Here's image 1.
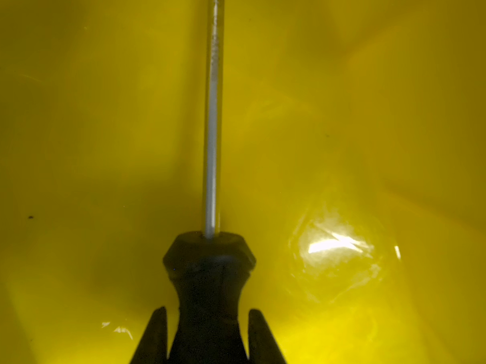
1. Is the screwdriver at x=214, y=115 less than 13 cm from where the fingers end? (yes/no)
yes
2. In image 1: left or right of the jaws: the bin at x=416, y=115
right
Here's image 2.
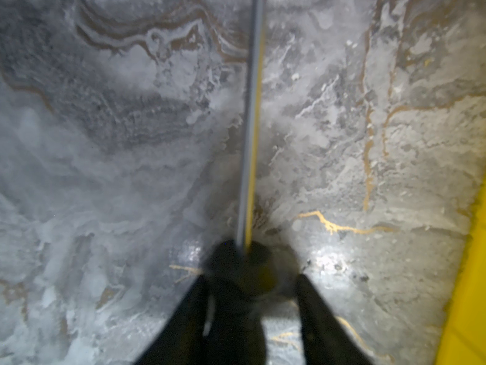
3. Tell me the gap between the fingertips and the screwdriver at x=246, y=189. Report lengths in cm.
4.7
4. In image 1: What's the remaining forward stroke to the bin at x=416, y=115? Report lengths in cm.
0.6
